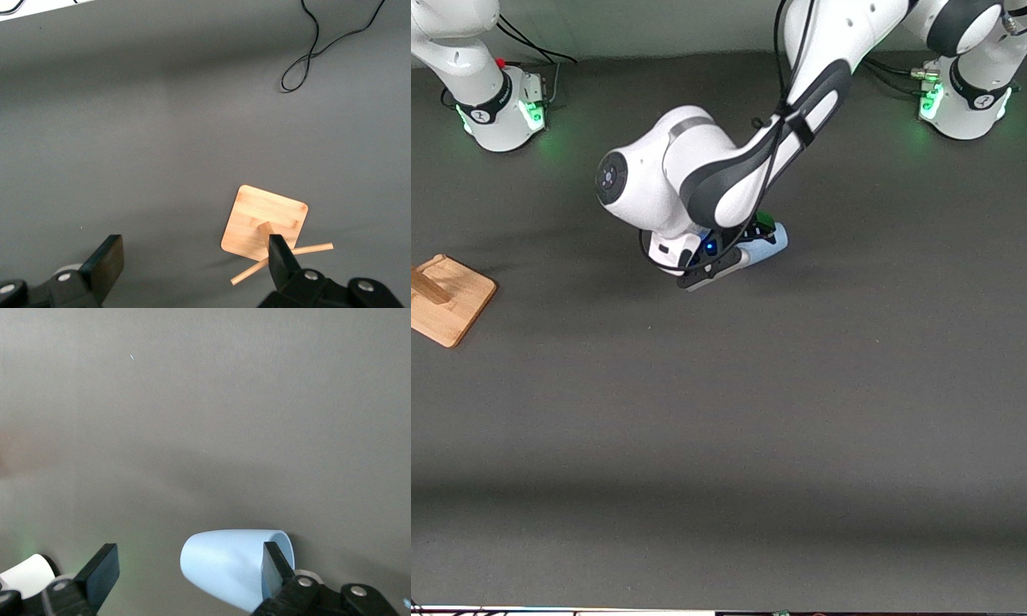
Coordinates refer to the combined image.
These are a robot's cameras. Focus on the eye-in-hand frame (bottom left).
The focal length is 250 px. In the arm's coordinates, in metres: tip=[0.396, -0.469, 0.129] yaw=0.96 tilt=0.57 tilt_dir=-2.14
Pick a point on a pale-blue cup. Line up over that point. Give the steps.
Pale-blue cup: pixel (221, 565)
Where the gripper would land: (262, 508)
Gap right in the picture ≈ -0.010 m
Gap up in the picture ≈ -0.034 m
Picture right, in the arm's axes = (cos(yaw), sin(yaw)) = (cos(0.96), sin(0.96)) = (0.574, 0.819)
Picture up, in the arm's axes = (-sin(yaw), cos(yaw)) = (-0.819, 0.574)
Move = gap right × picture right + gap up × picture up = -0.010 × (0.574, 0.819) + (-0.034) × (-0.819, 0.574) = (0.022, -0.028) m
Target = tip + move = (0.396, -0.469) + (0.022, -0.028) = (0.418, -0.497) m
Distance to move = √(0.022² + (-0.028)²) = 0.036 m
Already lined up (within 0.02 m)? 0.036 ≥ 0.02, so no
